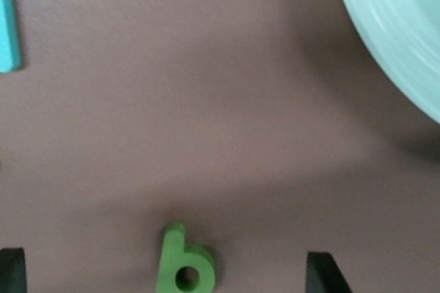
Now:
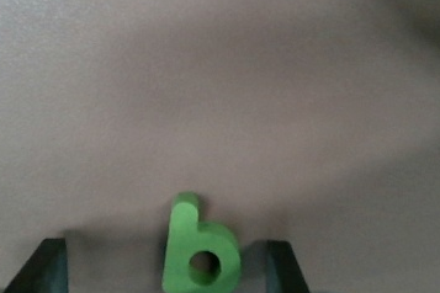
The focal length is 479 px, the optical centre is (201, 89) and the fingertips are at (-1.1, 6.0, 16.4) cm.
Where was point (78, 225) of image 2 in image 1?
[91, 241]
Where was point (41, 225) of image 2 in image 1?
[65, 242]
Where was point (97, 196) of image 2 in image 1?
[108, 221]
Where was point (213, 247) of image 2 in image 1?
[194, 264]
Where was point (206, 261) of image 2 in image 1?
[188, 274]
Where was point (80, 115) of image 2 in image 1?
[97, 160]
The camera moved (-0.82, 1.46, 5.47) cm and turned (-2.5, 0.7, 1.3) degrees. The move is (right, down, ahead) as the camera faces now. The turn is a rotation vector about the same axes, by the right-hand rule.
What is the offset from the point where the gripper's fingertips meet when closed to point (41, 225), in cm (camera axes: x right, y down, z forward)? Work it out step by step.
In image 1: (65, 242)
Lens distortion: small
With the camera's turn undone = (65, 242) rotated by (2.5, -0.7, -1.3) degrees = (64, 223)
Parallax in x = 64 − 41 = 23 px
Pixels from centre = 64 − 201 = -137 px
Depth = (focal length × move right − pixels from centre × move ahead) ÷ parallax = (479 × (-0.82) − (-137) × 5.47) ÷ 23 = (-392.78 − (-749.39)) ÷ 23 = 356.61 ÷ 23 = 15.5 cm
Right of the camera = (x − centre x) × depth ÷ focal length = (41 − 201) × 15.5 ÷ 479 = -5.2 cm
Down from the camera = (y − centre y) × depth ÷ focal length = (225 − 89) × 15.5 ÷ 479 = 4.4 cm
Offset = (right, down, depth) − fingertips = (-5.2, 4.4, 15.5) − (-1.1, 6.0, 16.4) = (-4.1, -1.6, -0.9) cm
Between the fingers? maybe
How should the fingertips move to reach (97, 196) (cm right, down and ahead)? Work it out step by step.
In image 1: (108, 221)
Lens distortion: small
With the camera's turn undone = (108, 221) rotated by (2.5, -0.7, -1.3) degrees = (106, 201)
Parallax in x = 106 − 97 = 9 px, too small to triangulate
Depth ≈ 15.3 cm
Right of the camera = (x − centre x) × depth ÷ focal length = (97 − 201) × 15.3 ÷ 479 = -3.3 cm
Down from the camera = (y − centre y) × depth ÷ focal length = (196 − 89) × 15.3 ÷ 479 = 3.4 cm
Offset = (right, down, depth) − fingertips = (-3.3, 3.4, 15.3) − (-1.1, 6.0, 16.4) = (-2.2, -2.6, -1.1) cm
Between the fingers? no
